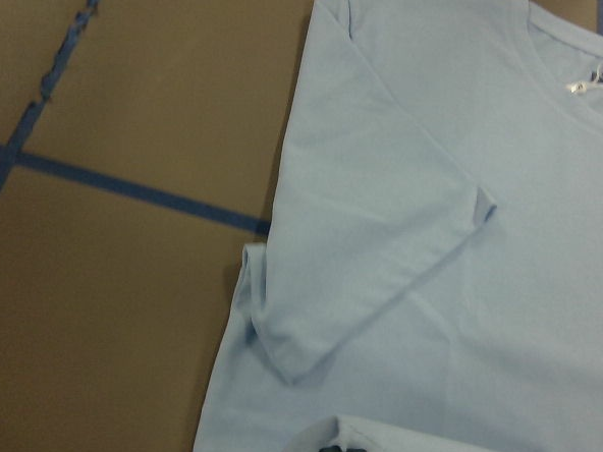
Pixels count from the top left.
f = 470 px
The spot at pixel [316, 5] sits 0.37m from the camera.
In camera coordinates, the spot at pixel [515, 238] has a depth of 0.33m.
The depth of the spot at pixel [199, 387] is 0.27m.
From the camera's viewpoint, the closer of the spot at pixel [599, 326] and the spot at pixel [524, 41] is the spot at pixel [599, 326].
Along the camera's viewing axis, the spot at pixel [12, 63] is 0.32m out.
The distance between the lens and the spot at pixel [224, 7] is 0.36m.
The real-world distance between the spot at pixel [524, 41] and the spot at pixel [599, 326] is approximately 0.23m.
